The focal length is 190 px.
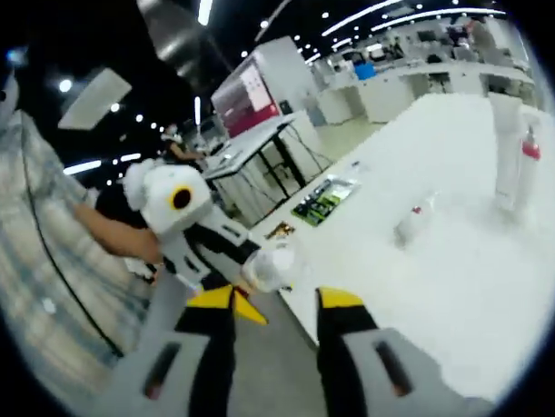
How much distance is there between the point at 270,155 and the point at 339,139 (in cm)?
136.8

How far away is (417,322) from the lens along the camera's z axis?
14.8 cm

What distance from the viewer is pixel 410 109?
611 millimetres

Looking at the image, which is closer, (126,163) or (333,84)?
(333,84)

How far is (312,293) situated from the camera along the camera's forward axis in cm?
27.1

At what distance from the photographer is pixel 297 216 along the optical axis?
0.45m

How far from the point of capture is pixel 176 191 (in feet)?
0.52

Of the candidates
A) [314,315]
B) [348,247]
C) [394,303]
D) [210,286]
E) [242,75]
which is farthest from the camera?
[242,75]

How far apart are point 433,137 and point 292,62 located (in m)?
4.66

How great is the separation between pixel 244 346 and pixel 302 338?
0.10 meters

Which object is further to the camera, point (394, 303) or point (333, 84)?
point (333, 84)

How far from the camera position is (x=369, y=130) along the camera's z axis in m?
2.48

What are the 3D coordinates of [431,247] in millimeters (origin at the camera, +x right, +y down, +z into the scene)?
(224, 58, 207)

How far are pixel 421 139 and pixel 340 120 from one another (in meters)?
3.37

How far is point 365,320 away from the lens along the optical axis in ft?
0.22

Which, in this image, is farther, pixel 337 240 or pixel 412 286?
pixel 337 240

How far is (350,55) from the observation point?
11.484 feet

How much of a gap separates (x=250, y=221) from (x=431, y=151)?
6.039 feet

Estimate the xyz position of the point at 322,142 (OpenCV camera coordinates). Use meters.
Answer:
(0.760, -1.129, 3.045)

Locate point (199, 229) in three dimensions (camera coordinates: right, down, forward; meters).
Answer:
(-0.091, 0.025, 0.207)

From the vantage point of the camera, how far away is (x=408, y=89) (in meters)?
1.76

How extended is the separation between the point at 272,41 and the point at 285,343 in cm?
525.5

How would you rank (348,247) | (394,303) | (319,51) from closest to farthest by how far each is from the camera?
(394,303)
(348,247)
(319,51)
